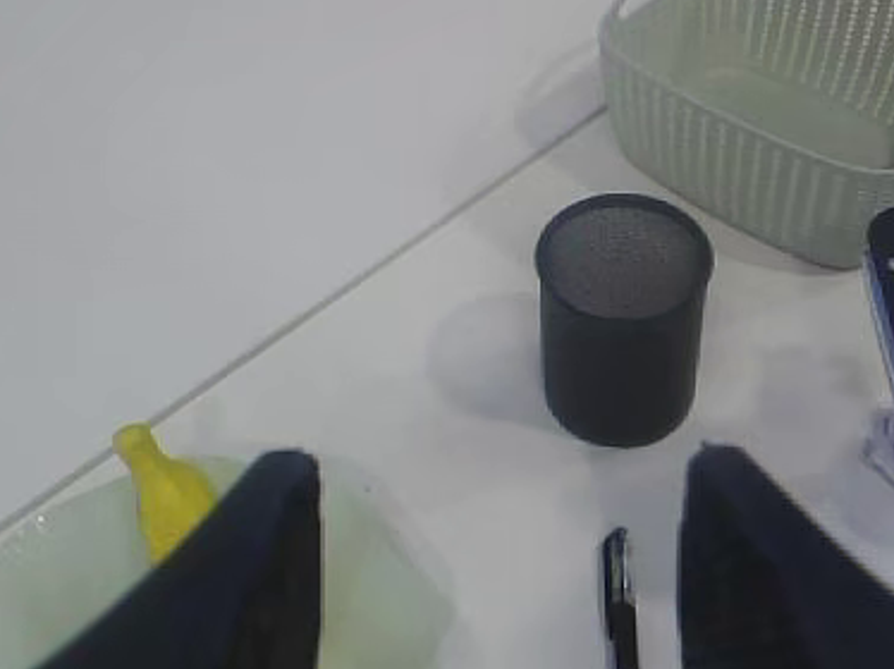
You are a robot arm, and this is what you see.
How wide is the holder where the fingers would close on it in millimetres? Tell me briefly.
Somewhere near 74 millimetres.

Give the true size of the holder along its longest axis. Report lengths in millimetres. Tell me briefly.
About 128 millimetres.

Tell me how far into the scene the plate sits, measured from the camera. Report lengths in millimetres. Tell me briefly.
Somewhere near 520 millimetres.

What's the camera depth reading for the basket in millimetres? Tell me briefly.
Estimated at 757 millimetres.

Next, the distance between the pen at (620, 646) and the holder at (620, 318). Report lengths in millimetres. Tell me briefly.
The distance is about 143 millimetres.

